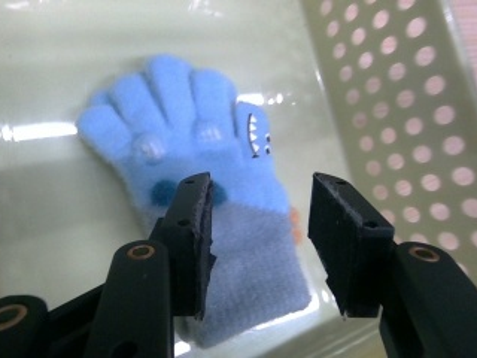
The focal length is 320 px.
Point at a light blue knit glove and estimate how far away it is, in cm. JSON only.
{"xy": [194, 140], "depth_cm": 15.0}
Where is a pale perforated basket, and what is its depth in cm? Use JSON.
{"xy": [394, 90], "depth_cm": 17.2}
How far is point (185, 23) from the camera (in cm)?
18.7
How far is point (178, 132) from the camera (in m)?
0.15
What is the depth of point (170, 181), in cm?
13.8
